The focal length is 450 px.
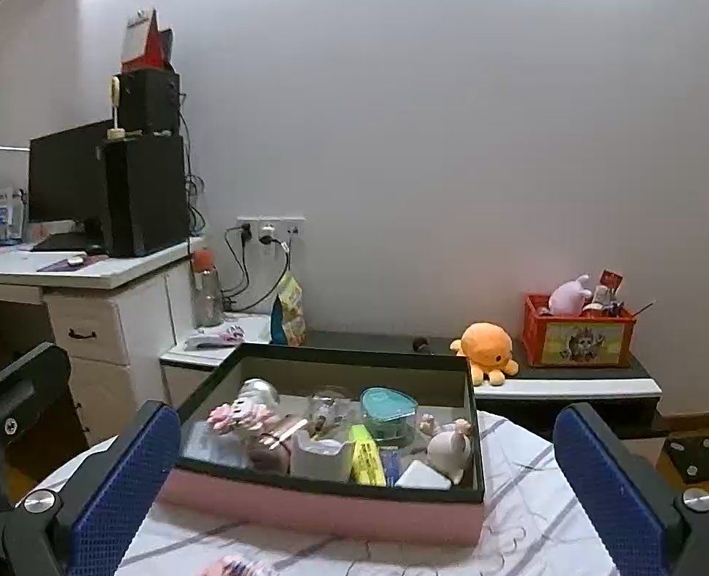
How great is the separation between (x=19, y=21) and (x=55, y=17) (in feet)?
1.090

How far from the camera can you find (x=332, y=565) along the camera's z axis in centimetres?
28.5

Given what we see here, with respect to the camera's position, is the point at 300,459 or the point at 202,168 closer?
the point at 300,459

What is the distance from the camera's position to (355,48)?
128.5 centimetres

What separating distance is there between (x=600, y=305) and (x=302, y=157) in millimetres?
1077

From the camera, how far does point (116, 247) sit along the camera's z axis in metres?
1.246

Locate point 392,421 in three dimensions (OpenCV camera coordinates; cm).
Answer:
(3.6, 13.0, 42.2)

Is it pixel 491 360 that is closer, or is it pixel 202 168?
pixel 491 360

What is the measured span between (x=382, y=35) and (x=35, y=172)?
1452mm

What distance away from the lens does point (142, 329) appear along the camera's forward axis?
118.8 centimetres

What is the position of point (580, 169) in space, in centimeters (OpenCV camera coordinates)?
(71.7, -37.5, 125.7)

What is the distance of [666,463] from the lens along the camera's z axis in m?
1.220

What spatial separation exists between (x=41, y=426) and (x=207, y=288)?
3.464ft

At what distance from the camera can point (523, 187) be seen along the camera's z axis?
1.309m

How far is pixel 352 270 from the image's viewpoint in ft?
4.879

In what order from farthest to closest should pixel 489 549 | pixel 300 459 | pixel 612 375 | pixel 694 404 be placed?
pixel 694 404 > pixel 612 375 > pixel 300 459 > pixel 489 549

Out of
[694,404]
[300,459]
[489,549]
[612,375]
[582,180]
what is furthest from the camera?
[694,404]

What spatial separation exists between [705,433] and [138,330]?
6.824 feet

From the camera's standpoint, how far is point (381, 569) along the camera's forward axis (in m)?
0.280

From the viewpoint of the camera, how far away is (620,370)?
1.150 m

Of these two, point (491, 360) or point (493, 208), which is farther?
point (493, 208)

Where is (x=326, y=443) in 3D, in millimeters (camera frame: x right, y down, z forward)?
(-24, 131, 362)

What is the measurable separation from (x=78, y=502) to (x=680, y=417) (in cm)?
193.6
